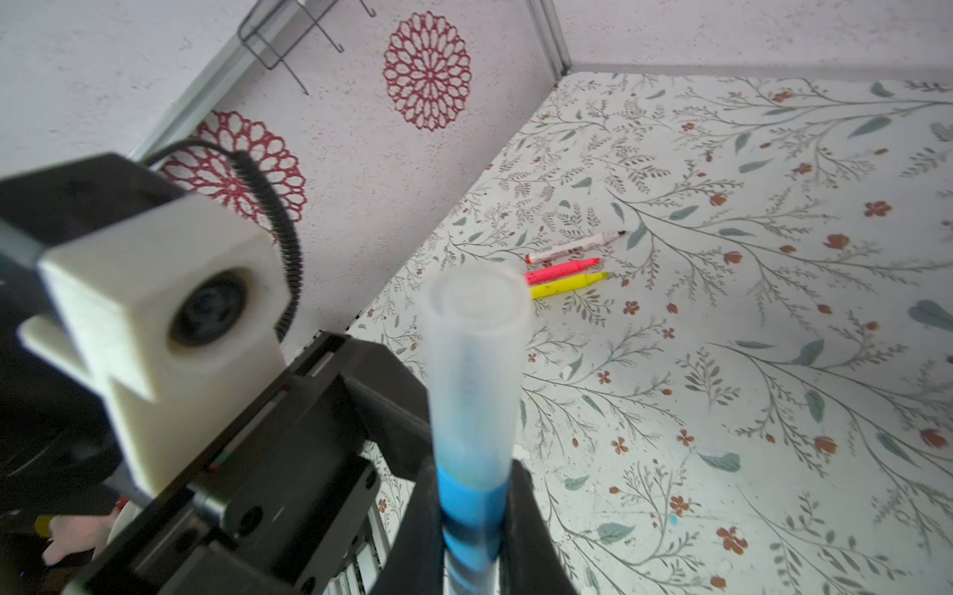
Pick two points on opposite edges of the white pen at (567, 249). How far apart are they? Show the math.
Real size ≈ 12.8 cm
Opposite edges: (526, 261), (624, 233)
Size in pixels = √((624 - 526)² + (261 - 233)²) = 102 px
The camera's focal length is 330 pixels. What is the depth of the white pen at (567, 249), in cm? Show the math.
Depth = focal length · real size / size in pixels = 330 · 12.8 / 102 = 41.4 cm
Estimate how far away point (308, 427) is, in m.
0.117
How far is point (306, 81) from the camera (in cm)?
50.8
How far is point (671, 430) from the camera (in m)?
0.297
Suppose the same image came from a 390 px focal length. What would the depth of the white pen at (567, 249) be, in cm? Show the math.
Depth = focal length · real size / size in pixels = 390 · 12.8 / 102 = 48.9 cm
